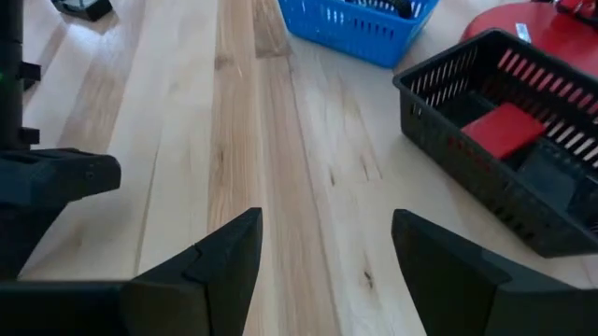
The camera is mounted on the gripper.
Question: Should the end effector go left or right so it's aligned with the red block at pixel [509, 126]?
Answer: right

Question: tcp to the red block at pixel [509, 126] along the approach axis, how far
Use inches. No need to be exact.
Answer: 5 in

